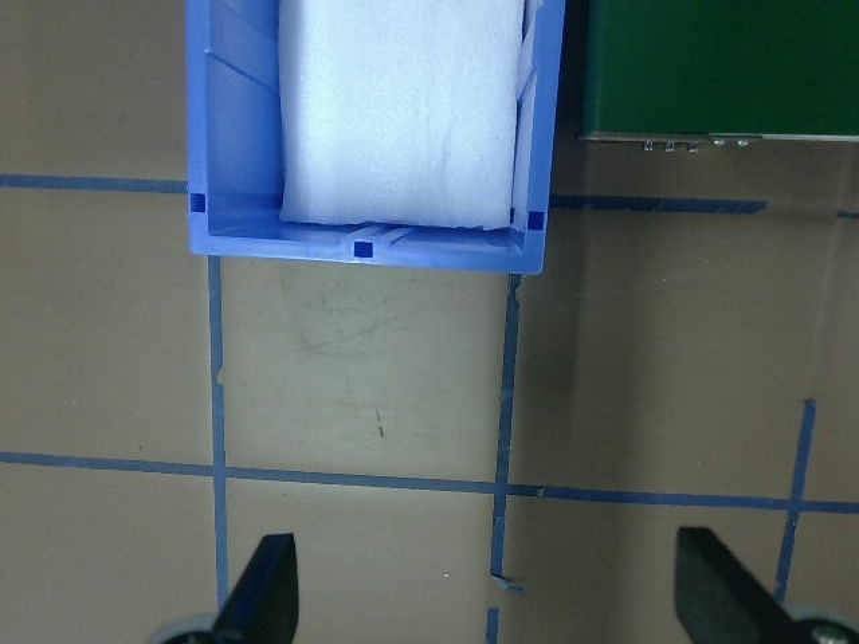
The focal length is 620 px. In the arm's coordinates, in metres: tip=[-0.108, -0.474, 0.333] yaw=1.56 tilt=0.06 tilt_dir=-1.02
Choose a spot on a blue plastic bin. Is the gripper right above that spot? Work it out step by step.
Blue plastic bin: pixel (234, 90)
Going straight down, the gripper lands at: (474, 333)
Offset right in the picture ≈ -0.142 m
Offset up in the picture ≈ 0.167 m
Picture right, in the arm's axes = (cos(yaw), sin(yaw)) = (cos(1.56), sin(1.56)) = (0.011, 1.000)
Picture up, in the arm's axes = (-sin(yaw), cos(yaw)) = (-1.000, 0.011)
Move = offset right × picture right + offset up × picture up = -0.142 × (0.011, 1.000) + 0.167 × (-1.000, 0.011) = (-0.169, -0.140) m
Goal = tip + move = (-0.108, -0.474) + (-0.169, -0.140) = (-0.277, -0.614) m
Distance to move = √((-0.169)² + (-0.140)²) = 0.219 m
Lined up (within 0.02 m)? 0.219 ≥ 0.02, so no
